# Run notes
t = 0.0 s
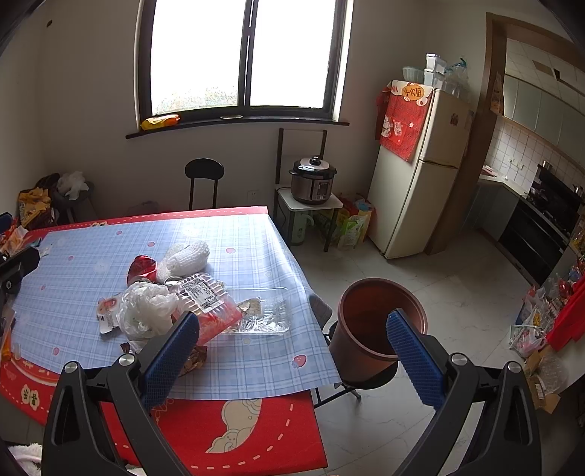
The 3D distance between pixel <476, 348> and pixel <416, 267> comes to 87.6 cm.
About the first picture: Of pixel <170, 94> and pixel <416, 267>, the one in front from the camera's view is pixel <170, 94>.
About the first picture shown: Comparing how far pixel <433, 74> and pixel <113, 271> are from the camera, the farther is pixel <433, 74>.
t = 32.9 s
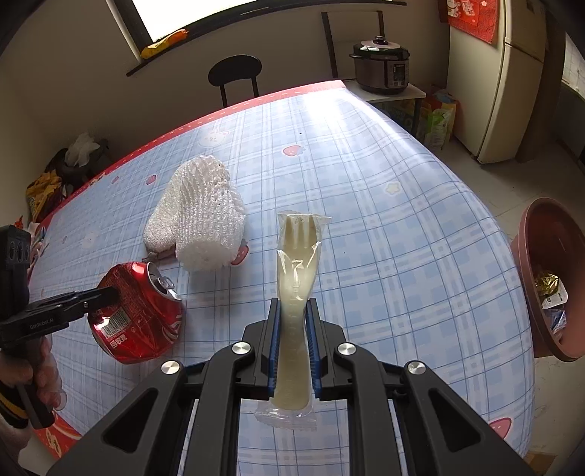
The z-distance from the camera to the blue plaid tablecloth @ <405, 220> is 19.9 cm.
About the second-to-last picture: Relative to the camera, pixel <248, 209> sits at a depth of 83.4 cm.
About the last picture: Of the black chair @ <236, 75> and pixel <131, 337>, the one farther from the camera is the black chair @ <236, 75>.
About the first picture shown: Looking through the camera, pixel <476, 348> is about 112.4 cm away.
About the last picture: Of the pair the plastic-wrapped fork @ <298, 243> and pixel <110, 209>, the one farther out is pixel <110, 209>.
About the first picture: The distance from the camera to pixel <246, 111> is 143.9 cm.
